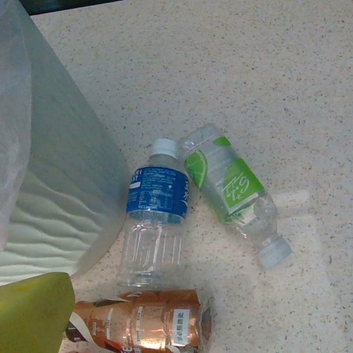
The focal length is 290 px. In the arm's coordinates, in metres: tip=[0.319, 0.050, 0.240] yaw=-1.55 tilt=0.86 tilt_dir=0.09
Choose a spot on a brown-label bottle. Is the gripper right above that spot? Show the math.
Brown-label bottle: pixel (146, 320)
Spot straight below the gripper: (231, 295)
Gap right in the picture: about -0.072 m
Gap up in the picture: about -0.019 m
Picture right, in the arm's axes = (cos(yaw), sin(yaw)) = (cos(-1.55), sin(-1.55)) = (0.021, -1.000)
Picture up, in the arm's axes = (-sin(yaw), cos(yaw)) = (1.000, 0.021)
Move = gap right * picture right + gap up * picture up = -0.072 * (0.021, -1.000) + (-0.019) * (1.000, 0.021) = (-0.021, 0.072) m
Target = tip + move = (0.319, 0.050) + (-0.021, 0.072) = (0.298, 0.122) m
Length of the move = sqrt((-0.021)^2 + 0.072^2) = 0.075 m
Lined up (within 0.02 m)? 0.075 >= 0.02, so no
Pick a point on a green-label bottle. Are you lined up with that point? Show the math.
Green-label bottle: pixel (231, 184)
Spot straight below the gripper: (231, 295)
Gap right in the picture: about 0.005 m
Gap up in the picture: about 0.102 m
Picture right, in the arm's axes = (cos(yaw), sin(yaw)) = (cos(-1.55), sin(-1.55)) = (0.021, -1.000)
Picture up, in the arm's axes = (-sin(yaw), cos(yaw)) = (1.000, 0.021)
Move = gap right * picture right + gap up * picture up = 0.005 * (0.021, -1.000) + 0.102 * (1.000, 0.021) = (0.102, -0.003) m
Target = tip + move = (0.319, 0.050) + (0.102, -0.003) = (0.421, 0.047) m
Length of the move = sqrt(0.102^2 + (-0.003)^2) = 0.102 m
Lined up (within 0.02 m)? 0.102 >= 0.02, so no
